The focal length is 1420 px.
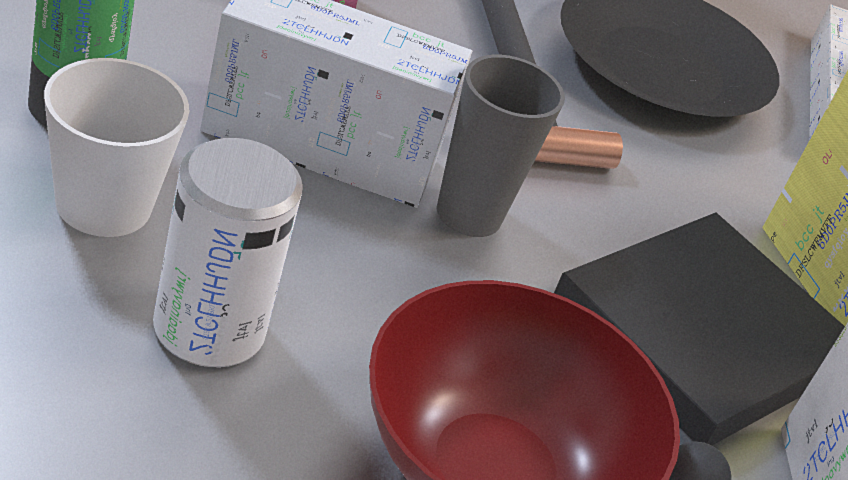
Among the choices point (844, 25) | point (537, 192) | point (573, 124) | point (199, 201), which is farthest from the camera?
point (844, 25)

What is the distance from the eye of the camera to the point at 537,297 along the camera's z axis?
837 millimetres

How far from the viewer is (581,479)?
2.654 ft

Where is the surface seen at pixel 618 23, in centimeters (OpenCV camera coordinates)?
(16.5, -18.4, 120.7)

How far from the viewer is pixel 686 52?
47.34 inches

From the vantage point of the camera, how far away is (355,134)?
0.939 m

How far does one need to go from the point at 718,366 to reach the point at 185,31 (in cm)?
46.0

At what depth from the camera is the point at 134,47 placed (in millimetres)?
1021

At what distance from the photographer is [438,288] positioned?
2.677 ft

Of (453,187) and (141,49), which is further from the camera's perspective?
(141,49)

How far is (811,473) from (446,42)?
1.182 feet

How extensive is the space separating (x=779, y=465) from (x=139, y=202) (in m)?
0.421

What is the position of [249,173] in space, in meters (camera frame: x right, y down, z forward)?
(-0.093, -0.035, 0.756)

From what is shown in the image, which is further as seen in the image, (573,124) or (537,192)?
(573,124)

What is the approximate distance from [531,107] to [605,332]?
181 mm

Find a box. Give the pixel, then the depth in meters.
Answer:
[335, 91], 0.922 meters

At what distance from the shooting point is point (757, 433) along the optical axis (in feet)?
2.903

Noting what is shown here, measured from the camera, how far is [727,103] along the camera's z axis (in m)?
1.147
